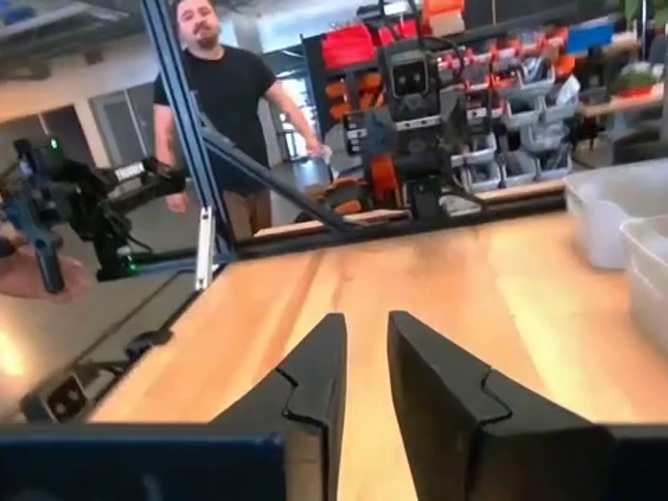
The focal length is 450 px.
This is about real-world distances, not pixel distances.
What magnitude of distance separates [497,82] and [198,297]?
1.951m

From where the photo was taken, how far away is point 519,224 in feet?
2.263

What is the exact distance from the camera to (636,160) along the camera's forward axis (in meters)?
0.593

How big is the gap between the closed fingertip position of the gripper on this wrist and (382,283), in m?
0.489

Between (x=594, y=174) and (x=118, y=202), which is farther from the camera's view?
(x=118, y=202)

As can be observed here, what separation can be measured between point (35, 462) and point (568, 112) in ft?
8.011

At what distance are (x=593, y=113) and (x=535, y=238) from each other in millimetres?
1884

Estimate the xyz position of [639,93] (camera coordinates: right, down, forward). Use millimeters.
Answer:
(1469, -754, 2199)

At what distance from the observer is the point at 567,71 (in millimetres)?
2079

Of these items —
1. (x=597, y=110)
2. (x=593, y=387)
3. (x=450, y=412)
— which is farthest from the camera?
(x=597, y=110)

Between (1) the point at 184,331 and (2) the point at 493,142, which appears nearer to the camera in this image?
(1) the point at 184,331

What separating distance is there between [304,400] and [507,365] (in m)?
0.361

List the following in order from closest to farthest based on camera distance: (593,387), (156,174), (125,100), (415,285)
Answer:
(593,387), (415,285), (156,174), (125,100)

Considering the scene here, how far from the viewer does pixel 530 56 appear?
2079mm

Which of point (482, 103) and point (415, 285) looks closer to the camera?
point (415, 285)

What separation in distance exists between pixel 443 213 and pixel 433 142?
19.1 cm

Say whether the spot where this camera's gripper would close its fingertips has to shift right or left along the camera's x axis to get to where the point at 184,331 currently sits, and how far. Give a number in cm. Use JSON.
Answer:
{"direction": "left", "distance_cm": 20.1}

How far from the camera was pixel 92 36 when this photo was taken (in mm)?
4583

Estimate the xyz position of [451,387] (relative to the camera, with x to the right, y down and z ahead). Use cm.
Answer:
(1.8, 2.1, 6.8)

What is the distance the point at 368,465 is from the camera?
311 millimetres

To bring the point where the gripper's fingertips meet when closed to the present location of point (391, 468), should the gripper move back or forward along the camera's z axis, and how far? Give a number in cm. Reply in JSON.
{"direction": "forward", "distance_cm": 19.7}

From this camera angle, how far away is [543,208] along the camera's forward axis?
2.328 ft

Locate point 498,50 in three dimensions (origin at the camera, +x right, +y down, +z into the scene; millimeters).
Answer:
(754, -917, 2083)

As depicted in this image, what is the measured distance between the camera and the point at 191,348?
0.528 meters

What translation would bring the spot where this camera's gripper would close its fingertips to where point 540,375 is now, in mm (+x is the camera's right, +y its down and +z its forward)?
(158, 81, 254)

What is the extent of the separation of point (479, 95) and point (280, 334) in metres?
2.000

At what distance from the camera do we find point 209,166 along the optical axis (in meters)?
0.750
